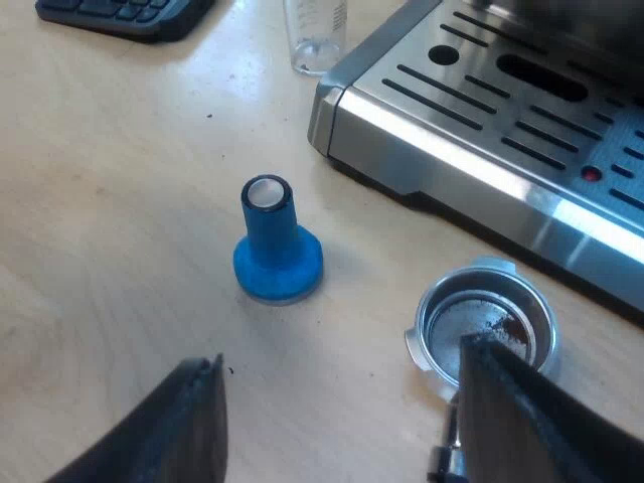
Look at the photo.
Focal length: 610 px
Query: Compare the depth of the surface at (23, 186) and the surface at (69, 335); which is closer to the camera?
Result: the surface at (69, 335)
Query: Determine the distance from the surface at (23, 186) to the surface at (413, 96). Measure in centimetres.
Result: 25cm
Query: Who is nearer to the camera, the surface at (421, 353) or the surface at (370, 252)?
Result: the surface at (421, 353)
Query: Say the depth of the surface at (413, 96). Measure in centimetres.
Result: 36cm
Query: From the surface at (69, 335), how far is the surface at (370, 252) (centimetres)?
Result: 17cm
Query: The surface at (421, 353) from the surface at (43, 318), distance (centimetres)?
Result: 21cm
